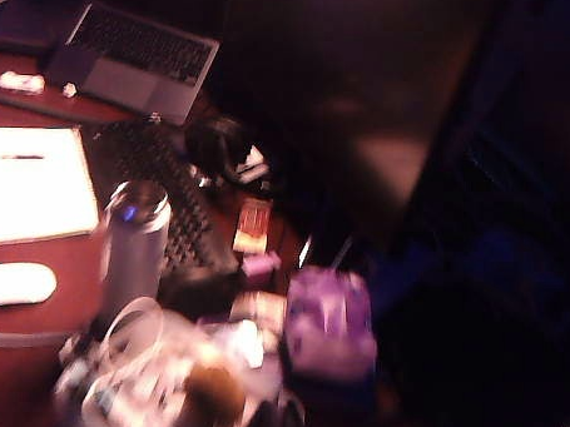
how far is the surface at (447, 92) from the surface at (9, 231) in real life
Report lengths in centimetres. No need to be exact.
63 centimetres

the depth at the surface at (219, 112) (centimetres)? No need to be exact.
124 centimetres

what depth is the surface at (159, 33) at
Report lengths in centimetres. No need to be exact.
127 centimetres

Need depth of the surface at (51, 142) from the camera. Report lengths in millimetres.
1046 millimetres

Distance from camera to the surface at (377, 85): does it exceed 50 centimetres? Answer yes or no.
Yes

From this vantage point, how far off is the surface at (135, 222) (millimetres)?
645 millimetres

